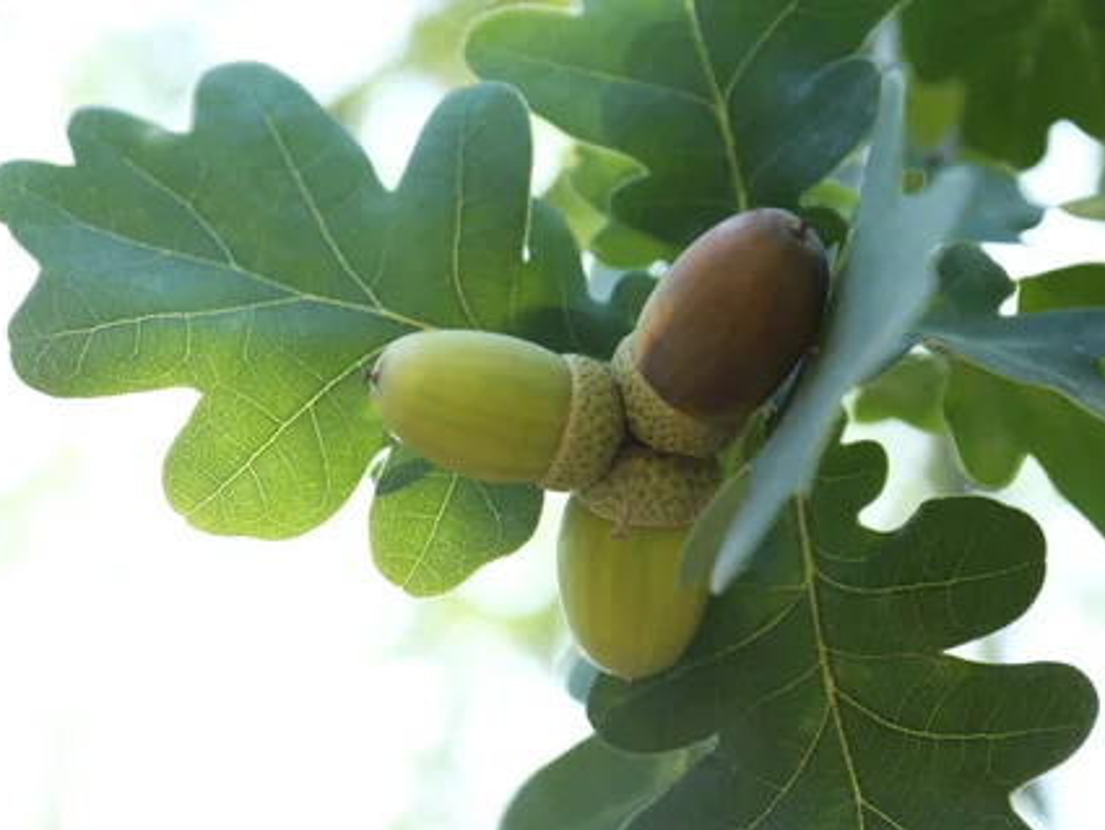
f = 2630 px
- depth at the spot at pixel <305, 128>: 13.4in
- depth to the brown acorn at <724, 331>: 11.6in
- the acorn at <500, 407> to the brown acorn at <724, 331> dist: 1.1in
- the acorn at <500, 407> range from camera: 12.0in
